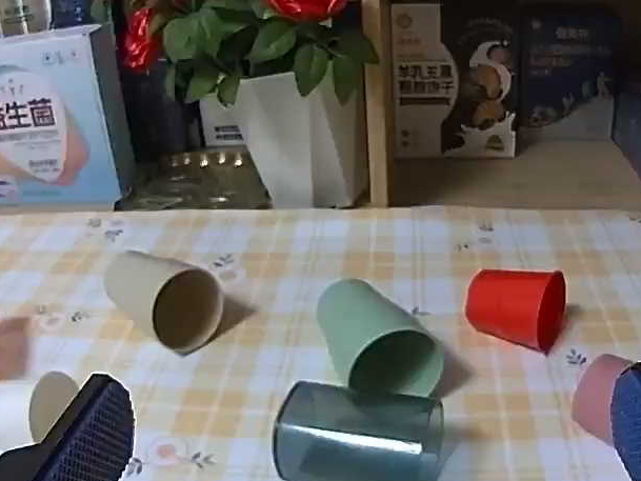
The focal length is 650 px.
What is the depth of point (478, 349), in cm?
50.7
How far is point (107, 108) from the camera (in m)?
0.80
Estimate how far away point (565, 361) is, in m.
0.49
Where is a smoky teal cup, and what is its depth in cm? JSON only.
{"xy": [359, 444], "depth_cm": 35.0}
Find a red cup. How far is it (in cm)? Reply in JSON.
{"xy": [517, 307], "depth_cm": 48.2}
